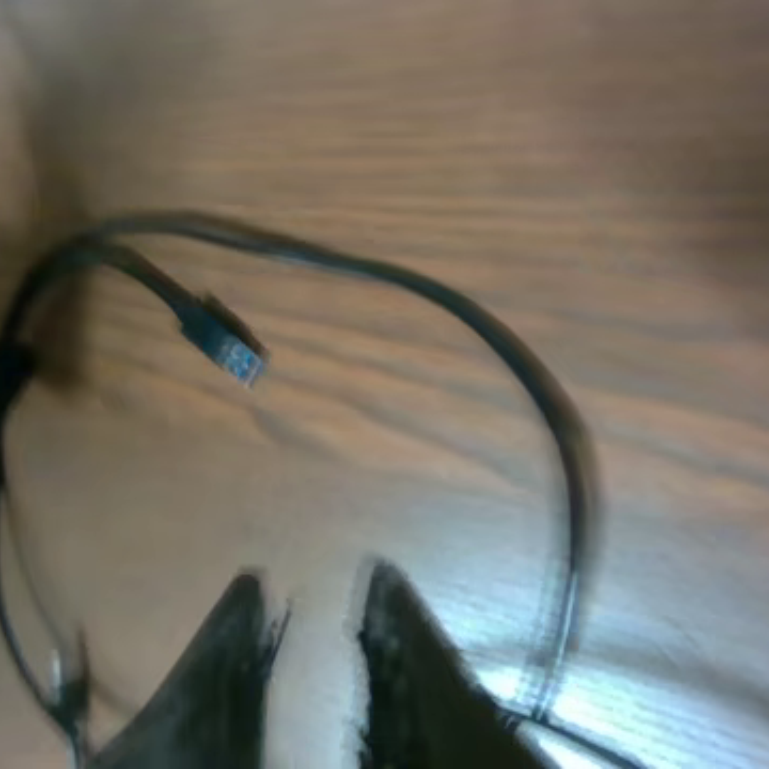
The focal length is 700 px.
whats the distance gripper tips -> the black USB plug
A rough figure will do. 19cm.
